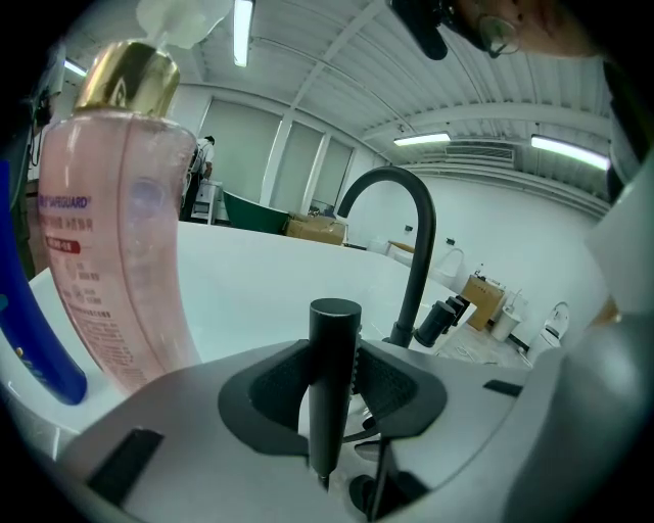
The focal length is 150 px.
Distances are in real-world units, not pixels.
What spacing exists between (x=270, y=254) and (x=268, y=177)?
296.1 centimetres

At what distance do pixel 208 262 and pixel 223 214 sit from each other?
9.191 ft

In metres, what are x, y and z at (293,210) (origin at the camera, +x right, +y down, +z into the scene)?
(-0.854, -1.258, 3.463)

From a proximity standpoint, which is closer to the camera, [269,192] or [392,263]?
[392,263]

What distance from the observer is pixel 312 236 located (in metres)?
2.24

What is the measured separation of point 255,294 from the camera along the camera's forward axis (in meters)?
0.70

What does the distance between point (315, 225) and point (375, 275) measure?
164.5 cm

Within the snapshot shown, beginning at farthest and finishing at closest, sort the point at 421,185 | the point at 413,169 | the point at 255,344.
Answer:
the point at 413,169 → the point at 255,344 → the point at 421,185

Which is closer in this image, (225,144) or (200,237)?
(200,237)

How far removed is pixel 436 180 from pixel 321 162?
110.31 inches

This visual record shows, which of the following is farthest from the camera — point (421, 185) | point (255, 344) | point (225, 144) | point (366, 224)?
point (366, 224)

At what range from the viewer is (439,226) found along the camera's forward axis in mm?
3032

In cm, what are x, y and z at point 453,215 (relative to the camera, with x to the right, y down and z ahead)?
(268.0, -108.4, 277.6)

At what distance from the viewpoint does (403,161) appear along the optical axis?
359.2cm

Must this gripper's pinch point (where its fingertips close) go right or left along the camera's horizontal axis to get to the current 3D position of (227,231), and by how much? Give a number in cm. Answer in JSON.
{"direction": "left", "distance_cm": 45.9}

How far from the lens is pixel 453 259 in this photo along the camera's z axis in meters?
2.56

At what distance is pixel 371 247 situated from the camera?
3.94 metres

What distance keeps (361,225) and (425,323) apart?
4.24 meters

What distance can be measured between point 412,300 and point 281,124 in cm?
391.4

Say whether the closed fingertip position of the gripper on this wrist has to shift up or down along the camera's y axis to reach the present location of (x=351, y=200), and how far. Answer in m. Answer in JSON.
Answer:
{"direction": "up", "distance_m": 0.184}

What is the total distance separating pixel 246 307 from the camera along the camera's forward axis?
686mm

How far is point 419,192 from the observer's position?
0.621ft

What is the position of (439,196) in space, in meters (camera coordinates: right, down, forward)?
(2.568, -1.597, 3.018)

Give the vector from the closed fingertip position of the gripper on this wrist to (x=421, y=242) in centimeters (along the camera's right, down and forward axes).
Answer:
(11.4, -8.3, 8.0)

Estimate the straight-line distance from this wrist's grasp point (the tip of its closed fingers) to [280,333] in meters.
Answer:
0.79

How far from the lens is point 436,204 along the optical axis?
308.5 centimetres
